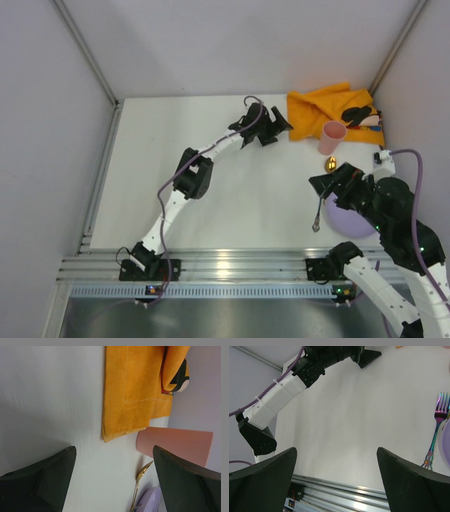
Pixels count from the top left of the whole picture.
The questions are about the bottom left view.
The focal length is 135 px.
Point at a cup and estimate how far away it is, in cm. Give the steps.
Position in the image: (176, 444)
Opposite edges: (137, 436), (209, 449)
Span in pixels = √((209 - 137)² + (449 - 436)²) = 73 px
Real span ≈ 12.6 cm
Distance = focal length · real span / span in pixels = 135 · 12.6 / 73 = 23.3 cm
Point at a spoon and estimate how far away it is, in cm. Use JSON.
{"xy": [140, 475], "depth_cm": 32.6}
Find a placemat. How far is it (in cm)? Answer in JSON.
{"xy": [138, 391], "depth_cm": 22.2}
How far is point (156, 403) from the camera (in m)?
0.33
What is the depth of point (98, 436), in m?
0.18
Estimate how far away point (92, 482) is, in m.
0.19
